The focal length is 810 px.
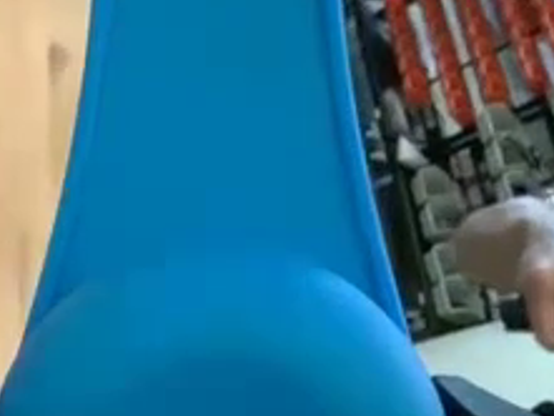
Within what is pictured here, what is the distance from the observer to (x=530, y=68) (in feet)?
11.81

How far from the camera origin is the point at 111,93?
0.11 meters

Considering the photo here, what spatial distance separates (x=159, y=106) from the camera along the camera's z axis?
0.11 metres

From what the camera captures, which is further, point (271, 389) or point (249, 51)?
point (249, 51)

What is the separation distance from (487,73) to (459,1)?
0.44 meters

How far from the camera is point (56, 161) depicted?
0.41 meters

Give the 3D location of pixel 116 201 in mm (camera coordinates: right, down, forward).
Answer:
(-21, -1, 103)

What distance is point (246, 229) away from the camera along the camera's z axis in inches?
4.03

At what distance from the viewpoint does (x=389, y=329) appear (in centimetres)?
9.5

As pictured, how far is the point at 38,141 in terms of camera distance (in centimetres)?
40.8

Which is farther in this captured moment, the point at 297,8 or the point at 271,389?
the point at 297,8

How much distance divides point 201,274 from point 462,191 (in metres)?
3.52

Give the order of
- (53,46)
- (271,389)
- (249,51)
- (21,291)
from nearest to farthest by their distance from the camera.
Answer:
(271,389), (249,51), (21,291), (53,46)

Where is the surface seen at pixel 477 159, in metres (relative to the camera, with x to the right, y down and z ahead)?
(0.805, -0.192, 3.584)

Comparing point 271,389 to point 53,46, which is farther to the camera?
point 53,46

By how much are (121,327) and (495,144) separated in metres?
3.58

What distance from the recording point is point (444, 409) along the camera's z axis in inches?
3.84

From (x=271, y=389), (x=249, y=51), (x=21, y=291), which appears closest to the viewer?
(x=271, y=389)

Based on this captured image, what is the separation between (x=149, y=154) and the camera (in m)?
0.10

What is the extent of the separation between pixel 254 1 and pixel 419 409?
5.5 centimetres

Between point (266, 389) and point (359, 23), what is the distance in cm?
414.2

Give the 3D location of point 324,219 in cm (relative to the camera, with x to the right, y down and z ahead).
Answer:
(0.5, 0.2, 10.3)

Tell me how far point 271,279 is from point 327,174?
18mm
